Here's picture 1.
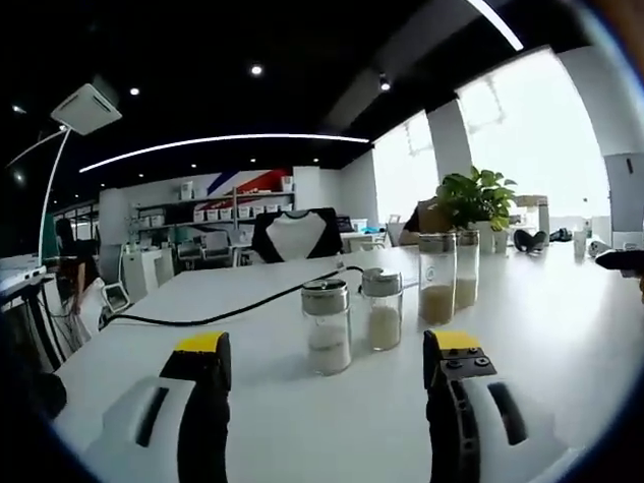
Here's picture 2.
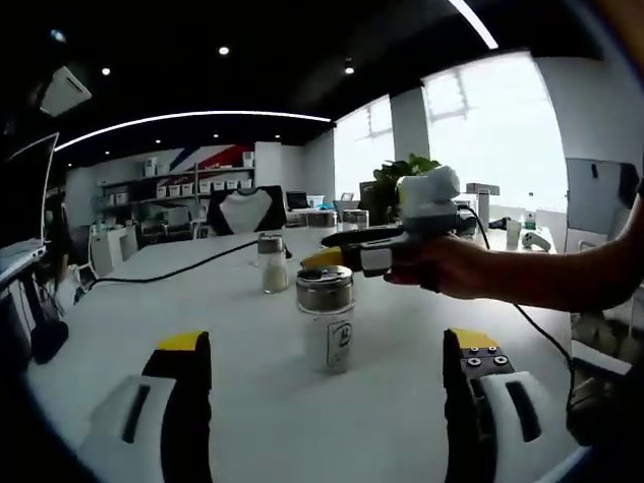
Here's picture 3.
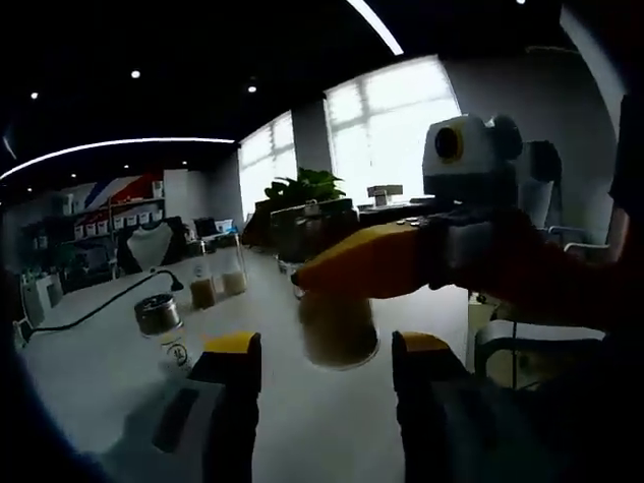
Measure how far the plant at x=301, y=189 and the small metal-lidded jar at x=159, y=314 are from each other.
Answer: 34.3 in
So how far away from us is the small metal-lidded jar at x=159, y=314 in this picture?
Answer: 5.0 in
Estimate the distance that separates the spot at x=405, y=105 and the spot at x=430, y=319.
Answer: 98.4 in
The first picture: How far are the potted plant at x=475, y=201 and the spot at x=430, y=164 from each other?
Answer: 97.3 in
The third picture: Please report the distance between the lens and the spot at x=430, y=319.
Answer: 8.7 in
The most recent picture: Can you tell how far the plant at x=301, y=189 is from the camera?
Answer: 37.3 in
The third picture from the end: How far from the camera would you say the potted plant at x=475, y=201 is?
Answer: 27.5 in
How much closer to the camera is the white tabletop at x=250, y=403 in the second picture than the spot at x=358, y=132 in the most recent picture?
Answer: 89.5 in
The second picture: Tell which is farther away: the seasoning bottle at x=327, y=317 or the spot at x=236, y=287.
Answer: the spot at x=236, y=287
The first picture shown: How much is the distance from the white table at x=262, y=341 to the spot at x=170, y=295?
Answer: 14.7 in
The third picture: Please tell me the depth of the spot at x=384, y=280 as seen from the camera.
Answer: 2.9 in
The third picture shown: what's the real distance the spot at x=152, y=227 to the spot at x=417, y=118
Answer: 100.3 in
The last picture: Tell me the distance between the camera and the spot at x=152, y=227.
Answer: 36.5 in
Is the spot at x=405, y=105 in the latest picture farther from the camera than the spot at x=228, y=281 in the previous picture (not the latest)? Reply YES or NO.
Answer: YES
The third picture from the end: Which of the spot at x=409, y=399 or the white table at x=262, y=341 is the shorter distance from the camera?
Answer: the spot at x=409, y=399
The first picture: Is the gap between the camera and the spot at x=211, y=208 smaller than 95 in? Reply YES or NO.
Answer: NO
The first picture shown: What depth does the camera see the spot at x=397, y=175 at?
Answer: 138.9 in
